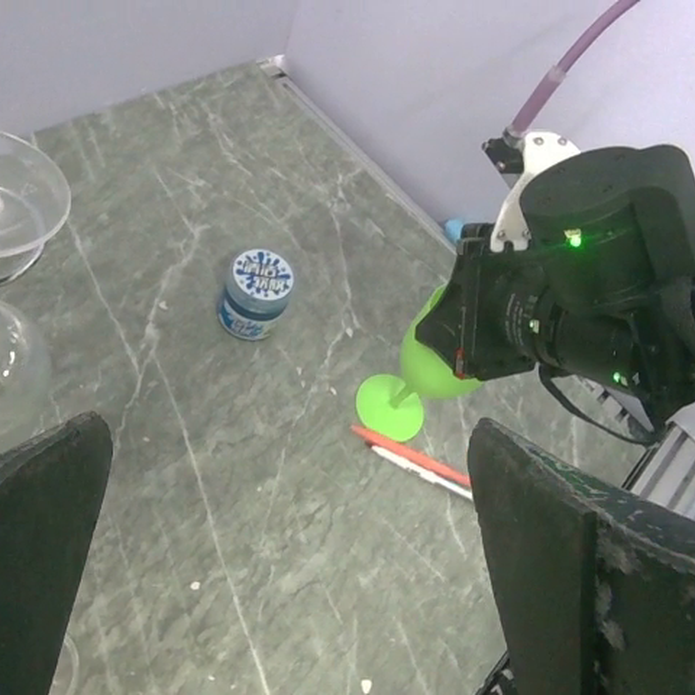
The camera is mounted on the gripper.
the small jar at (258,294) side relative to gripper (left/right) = left
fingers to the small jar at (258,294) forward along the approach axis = 31.9 cm
